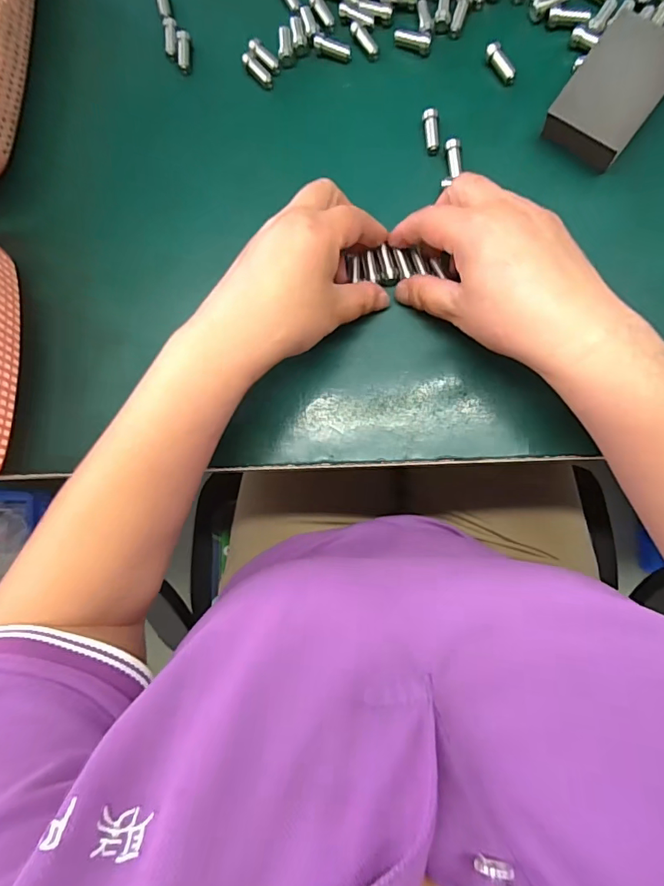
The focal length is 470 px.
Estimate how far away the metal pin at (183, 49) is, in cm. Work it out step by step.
Endpoints: (183, 29), (184, 72)
True size ≈ 3.2 cm
Apparent size = sqrt((184 - 183)^2 + (72 - 29)^2) = 43 px
Depth = focal length * true size / apparent size = 470 * 3.2 / 43 = 35.0 cm
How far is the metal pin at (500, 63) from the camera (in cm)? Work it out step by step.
Endpoints: (488, 45), (512, 83)
True size ≈ 3.1 cm
Apparent size = sqrt((512 - 488)^2 + (83 - 45)^2) = 45 px
Depth = focal length * true size / apparent size = 470 * 3.1 / 45 = 32.4 cm
